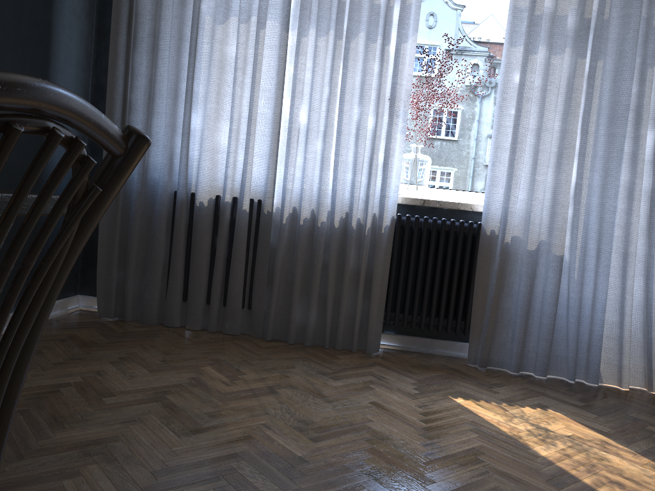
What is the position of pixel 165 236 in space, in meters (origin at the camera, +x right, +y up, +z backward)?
(-0.88, 0.10, -3.07)

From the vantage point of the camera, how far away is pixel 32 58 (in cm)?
270

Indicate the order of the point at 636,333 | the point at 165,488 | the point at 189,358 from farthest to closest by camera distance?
the point at 636,333 > the point at 189,358 > the point at 165,488

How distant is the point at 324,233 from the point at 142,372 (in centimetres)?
114

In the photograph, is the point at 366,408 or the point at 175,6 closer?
the point at 366,408

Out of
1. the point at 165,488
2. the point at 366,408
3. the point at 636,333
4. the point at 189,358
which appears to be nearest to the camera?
the point at 165,488

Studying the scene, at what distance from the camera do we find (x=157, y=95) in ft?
9.97

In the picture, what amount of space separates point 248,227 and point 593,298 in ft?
5.89

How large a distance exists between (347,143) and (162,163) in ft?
3.25

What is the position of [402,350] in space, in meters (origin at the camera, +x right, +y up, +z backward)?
(0.41, -0.53, -3.12)

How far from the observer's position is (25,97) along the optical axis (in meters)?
0.37

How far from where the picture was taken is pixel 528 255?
9.27 feet

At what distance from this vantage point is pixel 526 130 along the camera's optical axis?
279 centimetres

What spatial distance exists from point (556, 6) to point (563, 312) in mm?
1496

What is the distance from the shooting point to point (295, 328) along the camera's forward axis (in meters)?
3.00

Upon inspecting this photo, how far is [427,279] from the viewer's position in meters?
2.95

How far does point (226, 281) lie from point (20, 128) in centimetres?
273

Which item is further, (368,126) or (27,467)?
(368,126)

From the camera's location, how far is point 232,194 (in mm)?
3037

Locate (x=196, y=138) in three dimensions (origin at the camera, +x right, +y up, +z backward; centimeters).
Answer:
(-70, 62, -304)

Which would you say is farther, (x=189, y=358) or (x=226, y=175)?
(x=226, y=175)

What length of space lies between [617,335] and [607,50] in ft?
4.57

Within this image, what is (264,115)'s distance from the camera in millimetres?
2989
